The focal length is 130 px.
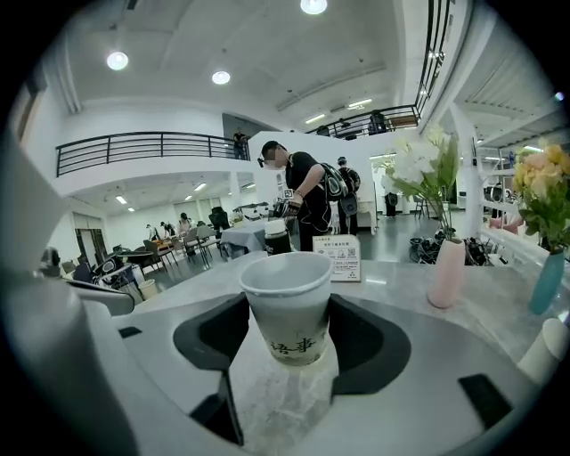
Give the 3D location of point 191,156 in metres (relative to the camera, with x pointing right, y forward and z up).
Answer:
(-2.830, 3.111, 2.183)

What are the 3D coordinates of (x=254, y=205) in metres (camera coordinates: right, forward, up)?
(-1.004, 3.849, 0.764)

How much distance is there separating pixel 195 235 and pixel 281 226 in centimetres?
288.8

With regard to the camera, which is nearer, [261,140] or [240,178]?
[261,140]

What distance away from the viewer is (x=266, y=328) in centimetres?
7.5

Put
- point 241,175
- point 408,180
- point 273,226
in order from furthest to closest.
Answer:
1. point 241,175
2. point 273,226
3. point 408,180

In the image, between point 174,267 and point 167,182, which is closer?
point 174,267

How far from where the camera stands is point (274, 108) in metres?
5.158

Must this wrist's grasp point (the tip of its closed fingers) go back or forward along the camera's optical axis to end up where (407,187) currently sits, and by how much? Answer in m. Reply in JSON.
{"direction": "forward", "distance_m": 0.060}

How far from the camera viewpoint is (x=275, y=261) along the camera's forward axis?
10.3 cm

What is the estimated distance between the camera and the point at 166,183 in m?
3.181

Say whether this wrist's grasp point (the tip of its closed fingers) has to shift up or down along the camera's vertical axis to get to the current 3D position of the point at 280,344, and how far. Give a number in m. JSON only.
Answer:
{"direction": "down", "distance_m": 0.023}

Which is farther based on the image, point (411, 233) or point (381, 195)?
point (381, 195)

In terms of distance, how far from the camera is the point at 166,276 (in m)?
2.209

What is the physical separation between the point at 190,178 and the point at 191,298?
4.669 meters

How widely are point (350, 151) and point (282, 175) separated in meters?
1.989

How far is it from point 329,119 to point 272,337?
6.750 m

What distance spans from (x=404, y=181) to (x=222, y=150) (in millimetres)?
5249

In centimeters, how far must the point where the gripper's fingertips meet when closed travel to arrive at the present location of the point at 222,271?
46.6

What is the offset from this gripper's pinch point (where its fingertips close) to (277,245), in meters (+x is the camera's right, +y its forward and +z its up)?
(-0.027, 0.312, 0.009)

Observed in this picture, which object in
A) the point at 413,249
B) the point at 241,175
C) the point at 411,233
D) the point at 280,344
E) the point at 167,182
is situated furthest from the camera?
the point at 241,175

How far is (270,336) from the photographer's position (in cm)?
7.6

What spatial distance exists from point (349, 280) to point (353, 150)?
11.785 ft

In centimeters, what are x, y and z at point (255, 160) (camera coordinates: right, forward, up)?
(-117.4, 436.3, 249.4)

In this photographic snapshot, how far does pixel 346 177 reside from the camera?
2.448 m

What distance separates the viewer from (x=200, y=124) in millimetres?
3225

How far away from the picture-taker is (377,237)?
2490mm
